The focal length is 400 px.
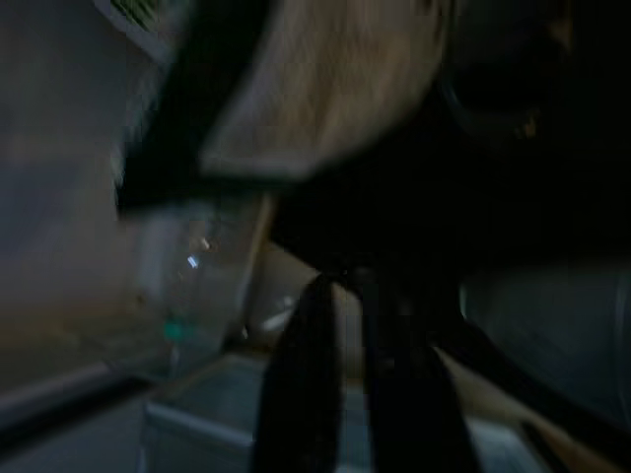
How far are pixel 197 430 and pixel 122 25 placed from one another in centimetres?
43.2

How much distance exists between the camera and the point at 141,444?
1.586ft

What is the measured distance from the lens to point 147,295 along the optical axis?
0.435 meters

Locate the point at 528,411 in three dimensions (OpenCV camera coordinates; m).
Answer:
(0.352, 0.287, 0.643)

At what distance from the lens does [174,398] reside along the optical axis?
50.2 cm

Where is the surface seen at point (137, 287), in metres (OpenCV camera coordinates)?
(-0.192, 0.054, 0.426)

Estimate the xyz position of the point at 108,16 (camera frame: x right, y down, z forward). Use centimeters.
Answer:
(-15.0, -16.1, 28.5)

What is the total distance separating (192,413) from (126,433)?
0.075 metres

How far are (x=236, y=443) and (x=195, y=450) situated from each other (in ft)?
0.178

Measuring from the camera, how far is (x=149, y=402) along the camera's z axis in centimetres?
48.3

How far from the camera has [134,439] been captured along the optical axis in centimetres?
47.2

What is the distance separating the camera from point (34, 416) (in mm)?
338

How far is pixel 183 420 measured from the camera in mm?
481

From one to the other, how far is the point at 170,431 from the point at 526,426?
1.775ft

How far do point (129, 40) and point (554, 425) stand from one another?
780 mm

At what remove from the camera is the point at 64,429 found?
0.374 meters

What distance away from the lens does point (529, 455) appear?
52.0 centimetres
